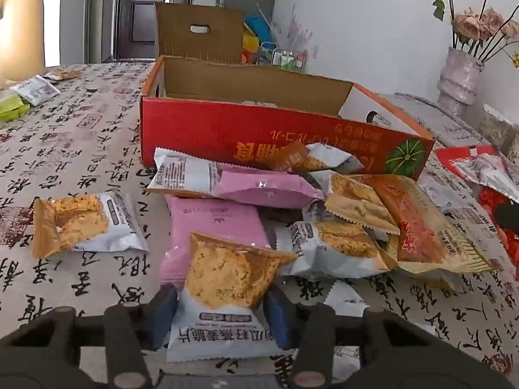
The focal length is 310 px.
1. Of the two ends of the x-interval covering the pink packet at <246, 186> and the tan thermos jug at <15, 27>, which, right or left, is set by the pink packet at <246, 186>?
Right
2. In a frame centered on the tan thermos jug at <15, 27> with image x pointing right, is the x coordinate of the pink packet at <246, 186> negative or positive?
Positive
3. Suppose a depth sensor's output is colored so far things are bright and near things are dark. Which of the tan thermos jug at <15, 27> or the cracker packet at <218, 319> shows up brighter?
The tan thermos jug
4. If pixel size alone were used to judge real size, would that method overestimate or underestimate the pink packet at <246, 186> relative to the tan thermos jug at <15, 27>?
Overestimate
